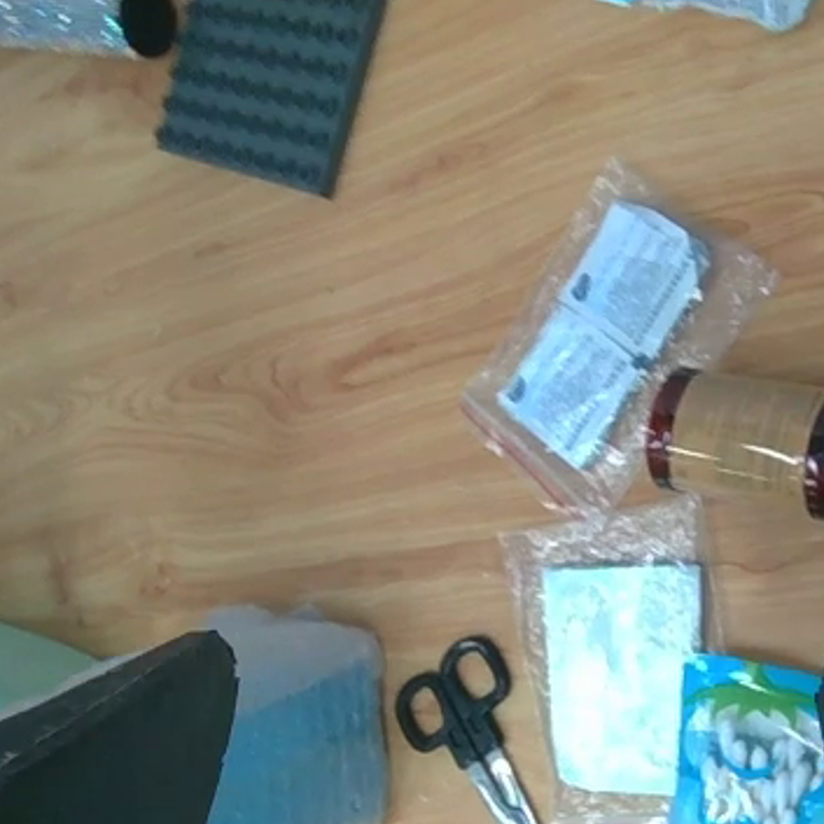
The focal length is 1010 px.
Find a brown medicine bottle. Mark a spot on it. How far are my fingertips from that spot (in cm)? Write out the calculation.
Where the fingertips would meet: at (521, 659), depth ≈ 14.9 cm
Brown medicine bottle: at (748, 437), depth ≈ 32.7 cm
Ahead = object depth − fingertip depth = 32.7 − 14.9 = 17.8 cm
Right of the fingertips ≈ 6.7 cm
Down from the fingertips ≈ -5.1 cm
Straight-line distance = √(ahead² + right² + down²) = √(17.8² + 6.7² + (-5.1)²) = 19.7 cm
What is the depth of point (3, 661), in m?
0.525
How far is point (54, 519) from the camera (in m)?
0.588
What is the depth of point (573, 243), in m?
0.407
